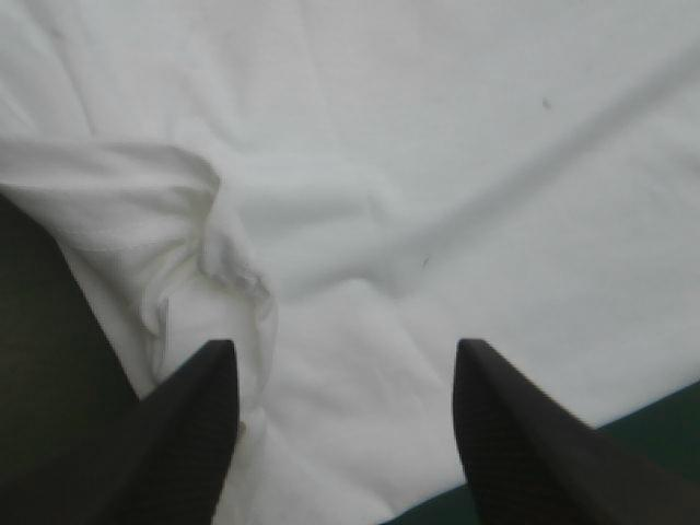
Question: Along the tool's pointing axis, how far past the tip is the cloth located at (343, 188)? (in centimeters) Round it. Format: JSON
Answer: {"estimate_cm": 10}

